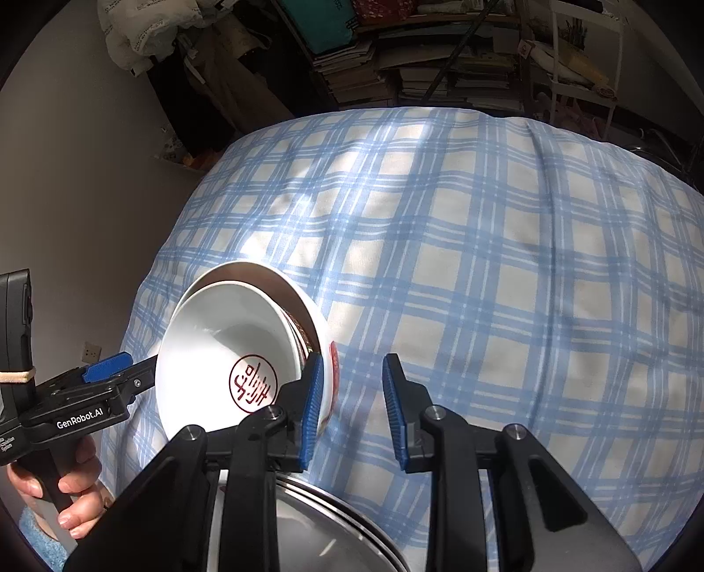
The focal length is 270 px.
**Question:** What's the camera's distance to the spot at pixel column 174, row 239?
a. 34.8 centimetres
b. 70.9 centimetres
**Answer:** a

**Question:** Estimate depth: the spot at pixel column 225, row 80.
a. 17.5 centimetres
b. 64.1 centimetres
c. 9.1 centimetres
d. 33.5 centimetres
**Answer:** b

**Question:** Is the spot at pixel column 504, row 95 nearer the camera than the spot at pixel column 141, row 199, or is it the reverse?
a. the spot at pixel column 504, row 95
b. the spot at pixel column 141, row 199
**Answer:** a

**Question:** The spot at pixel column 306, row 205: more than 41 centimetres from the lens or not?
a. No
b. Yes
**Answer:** a

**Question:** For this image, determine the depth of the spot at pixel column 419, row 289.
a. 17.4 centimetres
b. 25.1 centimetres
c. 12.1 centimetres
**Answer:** a

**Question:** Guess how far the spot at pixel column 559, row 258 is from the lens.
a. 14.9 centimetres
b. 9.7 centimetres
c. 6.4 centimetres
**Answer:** a

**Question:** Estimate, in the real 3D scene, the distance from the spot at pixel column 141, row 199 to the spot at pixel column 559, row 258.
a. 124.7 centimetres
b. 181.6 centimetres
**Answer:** a

